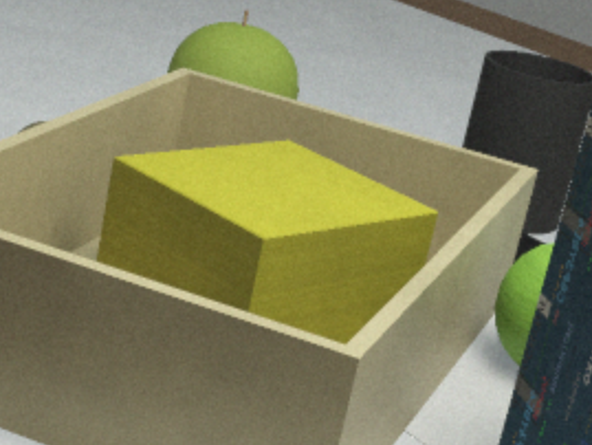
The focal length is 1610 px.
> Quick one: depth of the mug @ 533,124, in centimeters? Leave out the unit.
94.6
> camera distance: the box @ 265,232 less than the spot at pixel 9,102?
yes
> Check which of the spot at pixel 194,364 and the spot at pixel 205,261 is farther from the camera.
spot at pixel 205,261
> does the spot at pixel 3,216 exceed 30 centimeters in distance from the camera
yes
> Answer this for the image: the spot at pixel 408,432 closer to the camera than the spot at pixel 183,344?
no
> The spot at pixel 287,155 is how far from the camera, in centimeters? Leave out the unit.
78.3
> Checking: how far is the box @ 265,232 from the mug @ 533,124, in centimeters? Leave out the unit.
31.9
